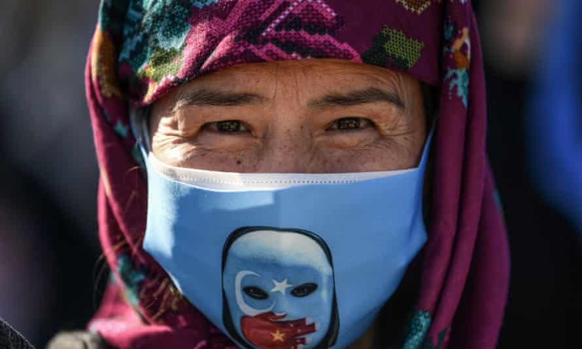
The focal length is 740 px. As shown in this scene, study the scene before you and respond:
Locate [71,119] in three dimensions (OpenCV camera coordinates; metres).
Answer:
(-1.44, -0.36, 4.88)

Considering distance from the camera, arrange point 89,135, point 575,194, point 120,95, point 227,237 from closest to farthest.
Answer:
point 227,237 < point 120,95 < point 575,194 < point 89,135

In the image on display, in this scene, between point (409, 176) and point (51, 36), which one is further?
point (51, 36)

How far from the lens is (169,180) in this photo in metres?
2.20

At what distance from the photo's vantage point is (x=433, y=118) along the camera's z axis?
2.41 metres

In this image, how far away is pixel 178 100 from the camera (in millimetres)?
2225

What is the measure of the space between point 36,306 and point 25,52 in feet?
6.20

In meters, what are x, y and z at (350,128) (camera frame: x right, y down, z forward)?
(0.18, -0.14, 2.21)

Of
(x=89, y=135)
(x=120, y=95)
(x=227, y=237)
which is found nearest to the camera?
(x=227, y=237)

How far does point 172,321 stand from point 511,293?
5.63ft

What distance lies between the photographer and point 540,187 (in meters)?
3.88

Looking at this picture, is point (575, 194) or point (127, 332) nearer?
point (127, 332)

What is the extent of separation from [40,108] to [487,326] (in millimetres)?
3488

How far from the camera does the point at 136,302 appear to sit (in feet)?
7.93

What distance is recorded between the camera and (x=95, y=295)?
283 cm

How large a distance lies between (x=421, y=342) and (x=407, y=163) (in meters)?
0.54

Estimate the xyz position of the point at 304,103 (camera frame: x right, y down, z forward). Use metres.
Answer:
(0.04, -0.20, 2.10)

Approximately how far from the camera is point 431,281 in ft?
7.39

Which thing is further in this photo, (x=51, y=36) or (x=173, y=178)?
(x=51, y=36)

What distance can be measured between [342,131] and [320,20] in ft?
1.08

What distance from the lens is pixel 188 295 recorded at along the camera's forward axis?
2252 millimetres

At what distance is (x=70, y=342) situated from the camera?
2.48 meters

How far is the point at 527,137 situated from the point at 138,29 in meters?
2.70
